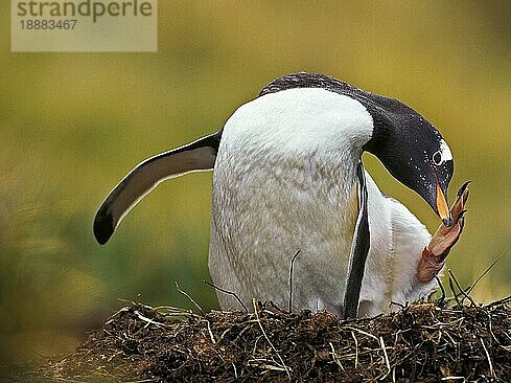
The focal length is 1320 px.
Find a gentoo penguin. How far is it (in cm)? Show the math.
Position in the image: (314, 198)
Opposite edges: (122, 182), (464, 210)
Apparent size = √((464 - 122)² + (210 - 182)²) = 343 px
Real size ≈ 36.0 cm
Distance from the camera = focal length · real size / apparent size = 1320 · 36.0 / 343 = 138.5 cm
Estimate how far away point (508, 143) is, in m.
1.787
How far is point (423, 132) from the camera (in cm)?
141.1
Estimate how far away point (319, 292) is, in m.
1.398
